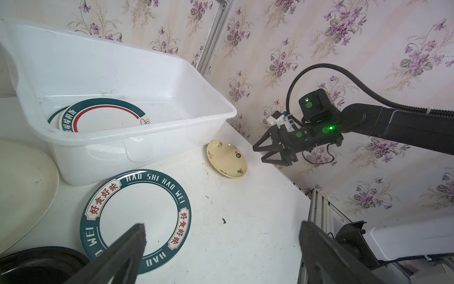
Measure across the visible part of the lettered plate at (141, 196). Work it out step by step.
Physical span ~ 17.8 cm
Opposite edges: (86, 204), (187, 233)
Span in pixels = sqrt((187 - 86)**2 + (233 - 204)**2) = 105 px
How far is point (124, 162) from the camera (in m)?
0.31
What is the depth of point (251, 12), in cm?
64.4
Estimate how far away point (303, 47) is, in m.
0.59
